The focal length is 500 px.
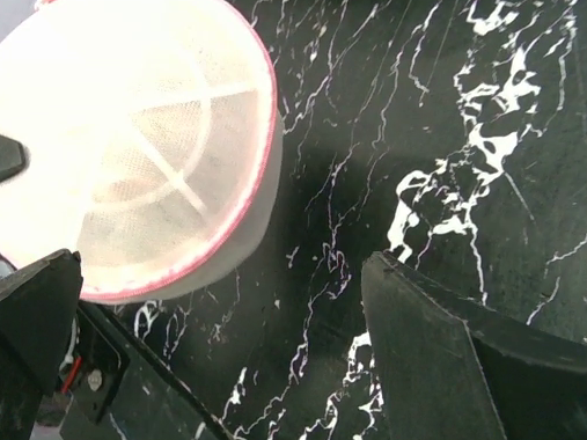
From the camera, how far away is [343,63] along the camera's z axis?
14.97 inches

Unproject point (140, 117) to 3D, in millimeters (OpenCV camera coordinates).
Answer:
(-64, -43, 204)

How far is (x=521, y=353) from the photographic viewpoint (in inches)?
2.98

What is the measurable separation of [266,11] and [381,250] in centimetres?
26.4

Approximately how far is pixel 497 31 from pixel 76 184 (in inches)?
10.17

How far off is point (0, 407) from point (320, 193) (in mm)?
284

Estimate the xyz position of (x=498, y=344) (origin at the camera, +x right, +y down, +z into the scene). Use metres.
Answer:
(0.031, 0.019, 0.081)

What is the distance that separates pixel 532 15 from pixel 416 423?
274 millimetres

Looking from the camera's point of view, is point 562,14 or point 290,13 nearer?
point 562,14

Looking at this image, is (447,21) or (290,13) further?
(290,13)

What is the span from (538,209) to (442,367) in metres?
0.204

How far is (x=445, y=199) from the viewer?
0.994ft

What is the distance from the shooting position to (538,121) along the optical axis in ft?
0.925

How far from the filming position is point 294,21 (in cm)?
42.8

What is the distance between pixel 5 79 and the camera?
21.8 centimetres

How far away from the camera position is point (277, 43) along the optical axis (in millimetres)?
435

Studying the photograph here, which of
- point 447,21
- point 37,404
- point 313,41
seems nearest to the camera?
point 37,404

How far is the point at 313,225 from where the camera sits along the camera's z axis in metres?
0.359

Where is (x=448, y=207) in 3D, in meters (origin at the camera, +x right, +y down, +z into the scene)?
(0.089, -0.007, 0.301)

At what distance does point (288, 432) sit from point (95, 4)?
0.894 ft

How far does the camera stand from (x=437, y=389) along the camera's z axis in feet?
0.319

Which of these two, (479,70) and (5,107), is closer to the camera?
(5,107)

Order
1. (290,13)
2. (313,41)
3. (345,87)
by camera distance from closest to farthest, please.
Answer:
(345,87) < (313,41) < (290,13)
